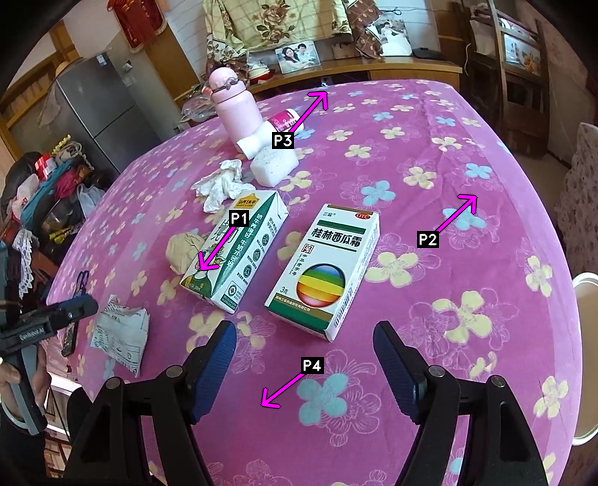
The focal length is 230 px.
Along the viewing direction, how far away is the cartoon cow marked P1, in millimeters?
The camera sees the cartoon cow marked P1 at a depth of 183 millimeters.

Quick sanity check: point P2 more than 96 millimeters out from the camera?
yes

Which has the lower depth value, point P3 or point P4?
Of point P3 and point P4, nearest the camera position is point P4.

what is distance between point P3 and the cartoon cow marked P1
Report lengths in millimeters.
The distance from point P3 to the cartoon cow marked P1 is 556 millimeters.

